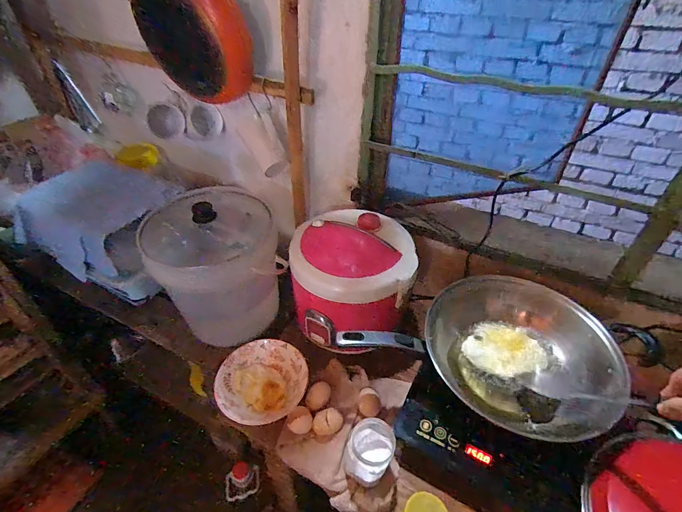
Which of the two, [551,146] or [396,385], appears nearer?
[396,385]

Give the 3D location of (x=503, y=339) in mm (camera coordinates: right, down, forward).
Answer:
(328, 169, 713)

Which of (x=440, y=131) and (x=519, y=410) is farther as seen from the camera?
(x=440, y=131)

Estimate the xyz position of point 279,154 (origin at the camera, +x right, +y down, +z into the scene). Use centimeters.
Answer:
(-14.5, -23.9, 83.0)

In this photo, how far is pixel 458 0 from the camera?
143.4cm

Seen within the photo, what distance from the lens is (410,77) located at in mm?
1703

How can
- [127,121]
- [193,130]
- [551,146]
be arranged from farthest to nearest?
[551,146]
[127,121]
[193,130]

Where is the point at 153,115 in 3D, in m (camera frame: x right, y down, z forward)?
(-0.474, -0.355, 0.895)

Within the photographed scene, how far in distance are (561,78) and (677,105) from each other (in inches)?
16.23

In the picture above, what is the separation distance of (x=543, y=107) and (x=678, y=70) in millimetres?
425

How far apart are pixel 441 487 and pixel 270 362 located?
1.291ft

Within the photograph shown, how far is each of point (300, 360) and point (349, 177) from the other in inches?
17.79

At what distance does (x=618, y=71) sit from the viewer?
133.1cm

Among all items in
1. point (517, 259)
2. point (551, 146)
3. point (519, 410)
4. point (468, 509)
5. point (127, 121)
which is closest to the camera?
point (468, 509)

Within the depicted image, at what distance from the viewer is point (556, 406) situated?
2.002 ft

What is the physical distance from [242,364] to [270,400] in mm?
103

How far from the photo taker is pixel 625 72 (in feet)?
4.348

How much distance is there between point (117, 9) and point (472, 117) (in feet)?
4.683

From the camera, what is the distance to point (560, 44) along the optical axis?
137.7 cm

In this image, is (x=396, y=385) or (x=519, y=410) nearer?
(x=519, y=410)

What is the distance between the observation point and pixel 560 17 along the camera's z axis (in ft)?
4.375

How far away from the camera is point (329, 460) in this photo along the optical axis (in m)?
0.620

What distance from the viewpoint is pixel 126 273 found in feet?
2.630
